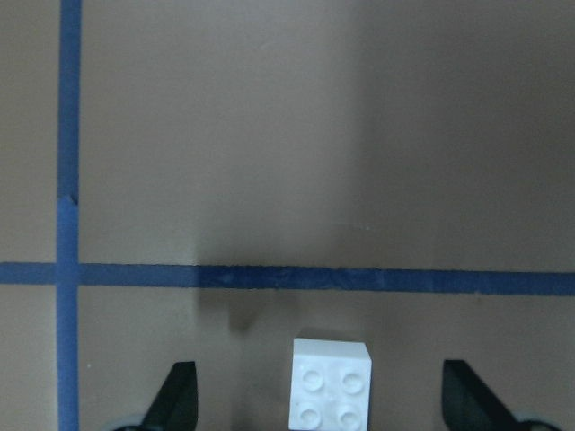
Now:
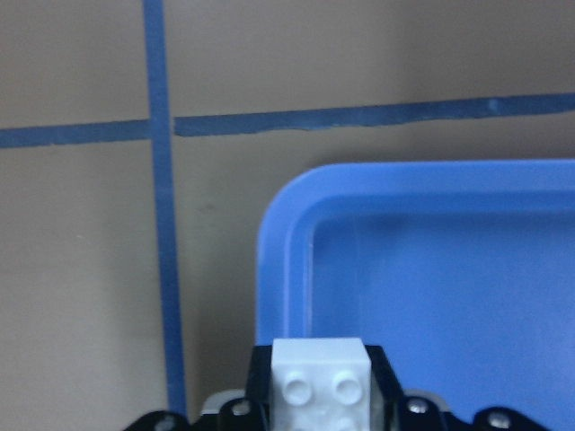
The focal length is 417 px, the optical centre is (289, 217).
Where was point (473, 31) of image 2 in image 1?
out of view
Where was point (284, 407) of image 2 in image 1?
out of view
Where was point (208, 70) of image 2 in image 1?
out of view
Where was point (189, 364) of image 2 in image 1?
out of view
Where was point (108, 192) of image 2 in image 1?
[530, 352]
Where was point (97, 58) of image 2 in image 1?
[541, 201]
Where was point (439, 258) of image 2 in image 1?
out of view
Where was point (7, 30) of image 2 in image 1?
[438, 159]
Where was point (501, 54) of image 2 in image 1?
out of view
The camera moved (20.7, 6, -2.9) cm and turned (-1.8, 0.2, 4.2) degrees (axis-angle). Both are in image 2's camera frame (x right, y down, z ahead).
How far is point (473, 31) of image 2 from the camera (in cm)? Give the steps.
In image 1: out of view, so can't triangulate
Depth ≈ 20.6 cm
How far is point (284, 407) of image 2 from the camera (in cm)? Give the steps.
In image 1: out of view, so can't triangulate
Depth ≈ 13.7 cm
